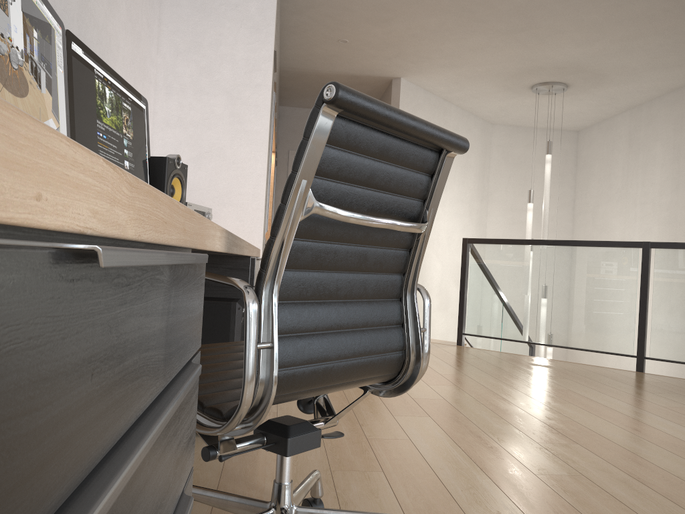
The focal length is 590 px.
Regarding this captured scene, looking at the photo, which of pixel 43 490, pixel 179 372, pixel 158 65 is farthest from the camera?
pixel 158 65

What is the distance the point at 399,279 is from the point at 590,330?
3.98m

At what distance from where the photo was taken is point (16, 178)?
21 cm

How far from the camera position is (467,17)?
4.69m

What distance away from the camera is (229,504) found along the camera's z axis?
1346 mm

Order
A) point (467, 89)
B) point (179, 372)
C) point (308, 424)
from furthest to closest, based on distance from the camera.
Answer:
point (467, 89) > point (308, 424) > point (179, 372)

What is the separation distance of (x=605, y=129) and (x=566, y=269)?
11.1 ft

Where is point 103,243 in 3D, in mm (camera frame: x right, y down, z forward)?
(-156, -9, 387)

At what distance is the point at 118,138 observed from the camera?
76.4 inches

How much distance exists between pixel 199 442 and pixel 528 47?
4524 millimetres

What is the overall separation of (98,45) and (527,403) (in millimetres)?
2674

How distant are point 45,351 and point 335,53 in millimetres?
5790

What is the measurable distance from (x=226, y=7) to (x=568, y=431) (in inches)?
107

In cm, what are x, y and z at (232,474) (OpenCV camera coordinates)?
(-35, 70, 191)

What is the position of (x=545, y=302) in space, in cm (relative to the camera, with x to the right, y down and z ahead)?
(173, 39, 504)

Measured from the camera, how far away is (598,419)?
2.95 m

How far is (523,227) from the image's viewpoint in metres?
8.08

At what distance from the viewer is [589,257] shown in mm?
4837

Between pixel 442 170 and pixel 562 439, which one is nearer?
pixel 442 170

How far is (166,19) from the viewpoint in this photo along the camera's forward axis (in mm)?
3106

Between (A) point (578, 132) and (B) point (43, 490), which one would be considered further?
(A) point (578, 132)

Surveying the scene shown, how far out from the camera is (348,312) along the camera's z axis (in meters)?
1.20

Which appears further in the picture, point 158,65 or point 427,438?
point 158,65
